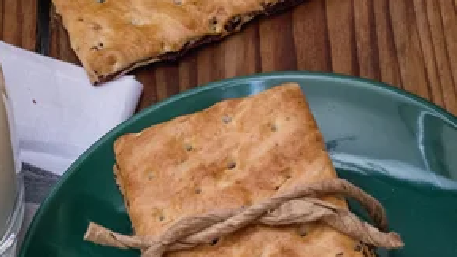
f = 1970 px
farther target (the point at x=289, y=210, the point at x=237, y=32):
The point at x=237, y=32
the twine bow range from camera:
51.8 centimetres
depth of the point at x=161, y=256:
52.4 centimetres
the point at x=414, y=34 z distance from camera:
61.7 centimetres
